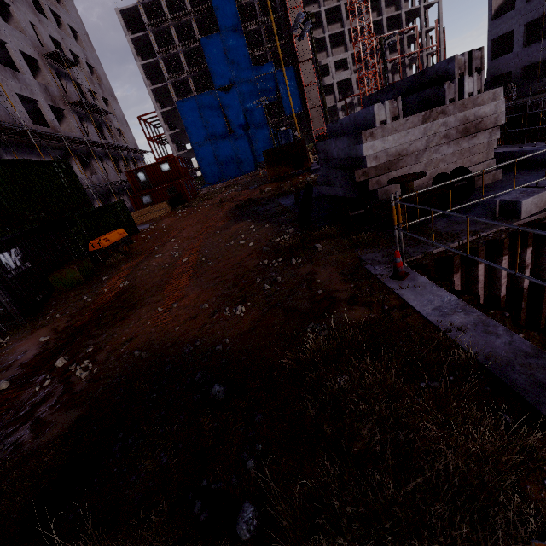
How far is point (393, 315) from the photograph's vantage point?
3.92 metres

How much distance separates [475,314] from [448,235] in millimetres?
2761

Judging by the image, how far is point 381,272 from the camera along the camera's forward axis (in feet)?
17.0

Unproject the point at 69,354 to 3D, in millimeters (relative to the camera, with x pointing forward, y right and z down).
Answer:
(6008, -4478, 1793)

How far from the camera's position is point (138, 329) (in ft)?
19.5

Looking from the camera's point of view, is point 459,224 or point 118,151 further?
point 118,151

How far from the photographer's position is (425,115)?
7.09 metres

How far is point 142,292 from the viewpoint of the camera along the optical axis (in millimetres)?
8156

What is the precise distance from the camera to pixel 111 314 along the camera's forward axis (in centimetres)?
745

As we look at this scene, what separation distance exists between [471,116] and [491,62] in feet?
136

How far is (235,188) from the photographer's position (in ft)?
105

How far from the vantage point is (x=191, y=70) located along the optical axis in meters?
50.5

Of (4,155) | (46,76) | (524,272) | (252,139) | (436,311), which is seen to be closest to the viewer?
(436,311)

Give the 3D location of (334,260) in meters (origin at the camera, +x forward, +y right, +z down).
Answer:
(6.19, 1.40, -0.28)

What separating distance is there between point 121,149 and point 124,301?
3596 centimetres

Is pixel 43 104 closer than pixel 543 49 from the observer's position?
Yes

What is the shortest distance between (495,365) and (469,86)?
752 cm

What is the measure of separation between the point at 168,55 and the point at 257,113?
1877cm

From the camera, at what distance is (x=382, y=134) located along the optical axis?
7.08 meters

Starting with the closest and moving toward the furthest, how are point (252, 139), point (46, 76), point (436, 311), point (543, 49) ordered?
1. point (436, 311)
2. point (46, 76)
3. point (543, 49)
4. point (252, 139)

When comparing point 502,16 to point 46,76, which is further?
point 502,16

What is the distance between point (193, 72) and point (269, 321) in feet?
221

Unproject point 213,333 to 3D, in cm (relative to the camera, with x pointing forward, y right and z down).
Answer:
(499, -108, 110)
